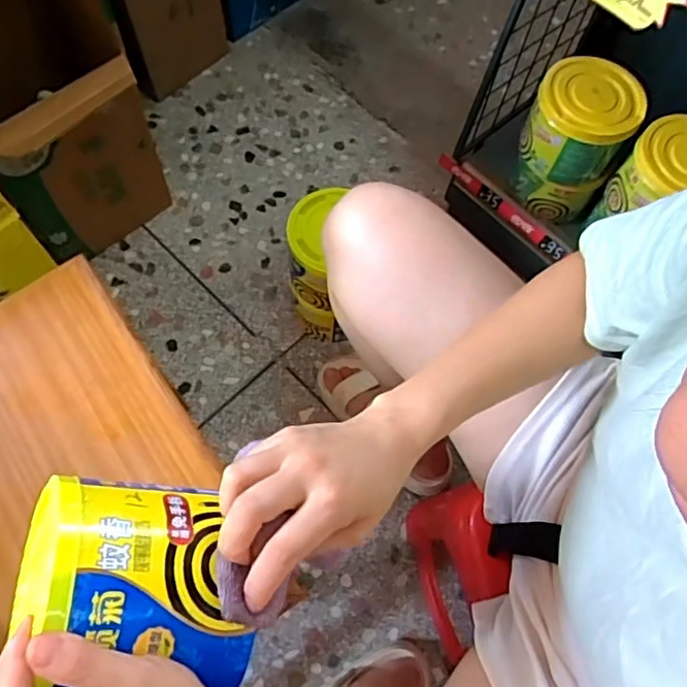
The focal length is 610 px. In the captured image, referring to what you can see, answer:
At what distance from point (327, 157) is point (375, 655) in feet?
2.814

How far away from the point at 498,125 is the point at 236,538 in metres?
0.917

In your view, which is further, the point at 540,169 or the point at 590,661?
the point at 540,169

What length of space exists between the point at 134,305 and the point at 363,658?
0.645 metres

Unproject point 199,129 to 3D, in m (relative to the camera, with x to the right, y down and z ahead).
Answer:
(-0.276, -0.411, 1.163)

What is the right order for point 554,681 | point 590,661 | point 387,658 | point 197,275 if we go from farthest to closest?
point 197,275
point 387,658
point 554,681
point 590,661

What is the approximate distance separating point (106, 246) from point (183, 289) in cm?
15.7

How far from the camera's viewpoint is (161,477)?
1.626 feet

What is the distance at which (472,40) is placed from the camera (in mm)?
1330

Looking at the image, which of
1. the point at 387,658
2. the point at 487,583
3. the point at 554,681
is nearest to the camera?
the point at 554,681

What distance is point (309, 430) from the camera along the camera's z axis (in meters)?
0.383

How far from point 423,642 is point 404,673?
88 millimetres

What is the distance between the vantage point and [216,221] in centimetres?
108.7

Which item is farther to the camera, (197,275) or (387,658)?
(197,275)

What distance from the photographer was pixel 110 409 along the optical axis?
0.514 m

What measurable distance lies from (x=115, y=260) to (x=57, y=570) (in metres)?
0.790

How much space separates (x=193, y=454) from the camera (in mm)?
504

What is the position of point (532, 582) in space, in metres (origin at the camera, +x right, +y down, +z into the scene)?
(0.170, 0.214, 0.543)

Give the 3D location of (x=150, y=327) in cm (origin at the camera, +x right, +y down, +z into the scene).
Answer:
(-32.0, -2.6, 100.3)

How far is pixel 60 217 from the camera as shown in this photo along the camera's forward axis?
916 millimetres

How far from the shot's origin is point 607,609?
0.375 meters

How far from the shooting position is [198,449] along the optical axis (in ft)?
1.666

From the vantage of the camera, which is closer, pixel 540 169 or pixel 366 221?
pixel 366 221
